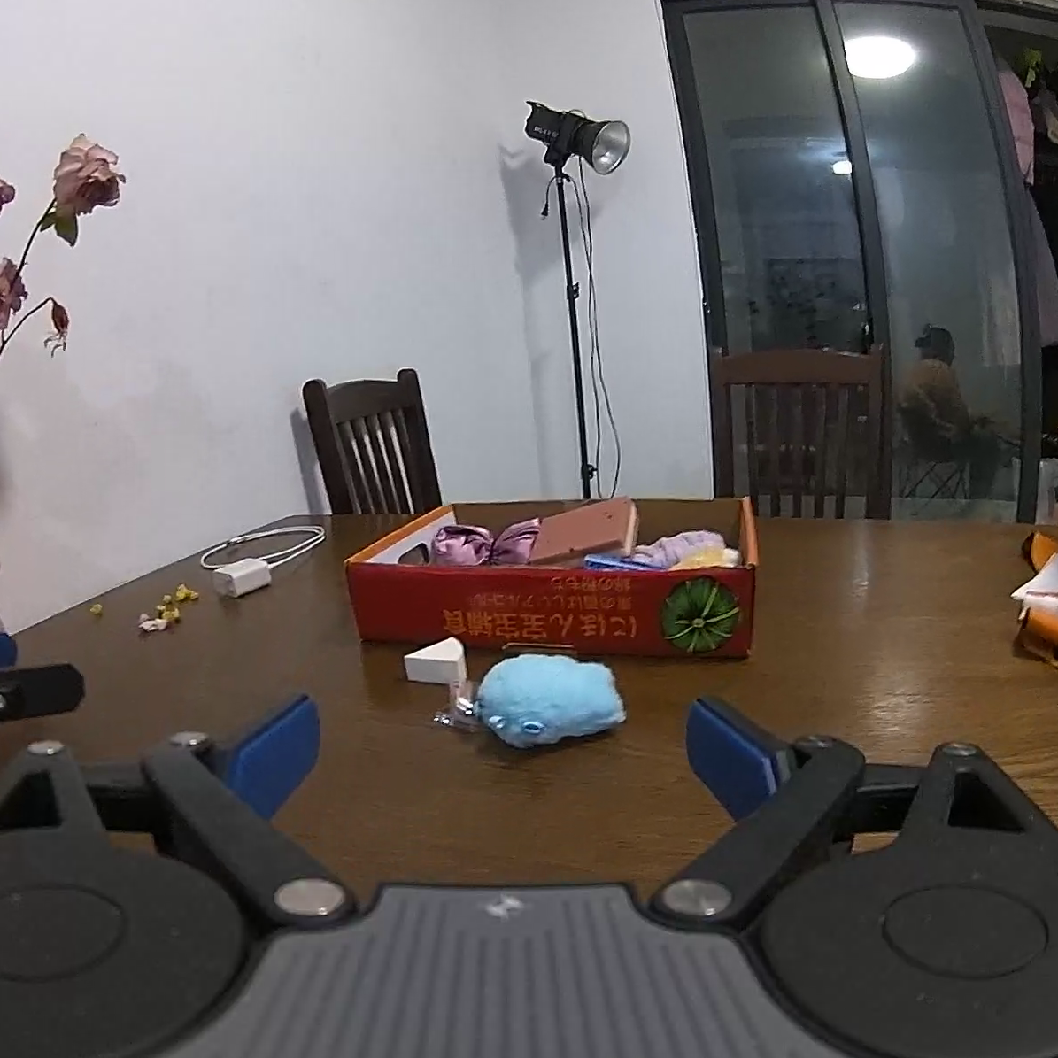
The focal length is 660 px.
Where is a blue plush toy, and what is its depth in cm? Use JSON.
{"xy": [536, 699], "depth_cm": 37.7}
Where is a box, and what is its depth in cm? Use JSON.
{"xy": [595, 612], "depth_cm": 48.2}
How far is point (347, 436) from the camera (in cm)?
124.0
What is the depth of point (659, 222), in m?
1.941
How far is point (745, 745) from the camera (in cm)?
10.4
